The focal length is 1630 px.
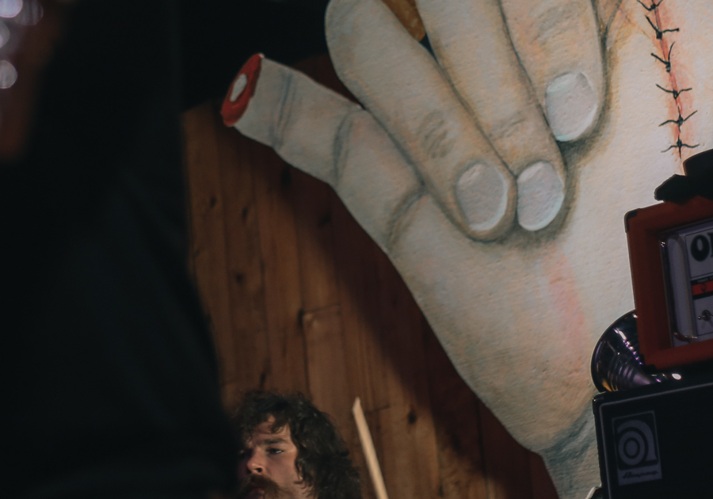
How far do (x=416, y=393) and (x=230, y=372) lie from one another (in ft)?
2.55

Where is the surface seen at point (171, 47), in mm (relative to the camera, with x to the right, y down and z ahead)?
(-117, -128, 1024)

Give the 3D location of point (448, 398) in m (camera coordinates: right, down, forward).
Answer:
(0.23, 0.38, 4.18)

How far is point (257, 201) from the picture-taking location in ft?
15.6

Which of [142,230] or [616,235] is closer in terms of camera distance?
[142,230]

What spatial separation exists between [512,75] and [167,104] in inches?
102

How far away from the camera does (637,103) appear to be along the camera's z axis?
3.33 metres

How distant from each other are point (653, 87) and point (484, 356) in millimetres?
744

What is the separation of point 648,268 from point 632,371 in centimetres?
24

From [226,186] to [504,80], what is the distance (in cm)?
149

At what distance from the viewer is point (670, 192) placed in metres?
2.77

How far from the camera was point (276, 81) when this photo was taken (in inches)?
161

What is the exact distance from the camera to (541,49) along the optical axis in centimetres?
349

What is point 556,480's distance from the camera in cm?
352

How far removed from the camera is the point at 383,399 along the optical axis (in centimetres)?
435

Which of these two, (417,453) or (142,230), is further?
(417,453)

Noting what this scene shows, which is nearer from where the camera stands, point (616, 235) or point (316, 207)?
point (616, 235)

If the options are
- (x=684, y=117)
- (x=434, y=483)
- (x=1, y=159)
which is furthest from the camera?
(x=434, y=483)

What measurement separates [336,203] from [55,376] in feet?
11.9

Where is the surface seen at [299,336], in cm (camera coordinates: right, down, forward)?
(-16, 24, 462)

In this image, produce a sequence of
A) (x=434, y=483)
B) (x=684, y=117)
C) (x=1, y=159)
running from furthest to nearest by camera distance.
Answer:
(x=434, y=483) > (x=684, y=117) > (x=1, y=159)

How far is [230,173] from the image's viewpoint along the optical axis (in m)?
4.85

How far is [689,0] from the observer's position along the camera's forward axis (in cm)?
324
